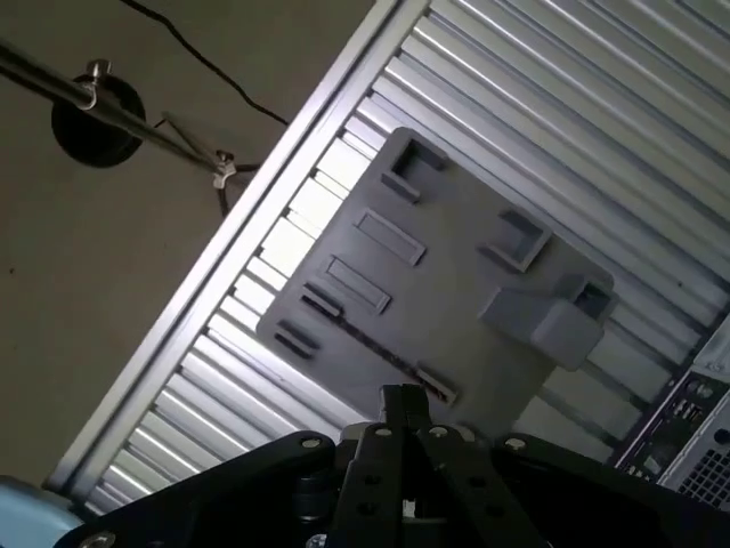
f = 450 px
nearest pick (pixel (x=32, y=436), pixel (x=334, y=183)) = pixel (x=334, y=183)
range to pixel (x=144, y=26) (millimeters) = 1146
distance from camera to pixel (x=147, y=46) (millimeters) = 1147
pixel (x=292, y=267) distance to camera (millimeters) = 371
sensor-to-pixel (x=130, y=436) distance (millimeters) = 379
depth to pixel (x=118, y=268) (millimeters) = 1157
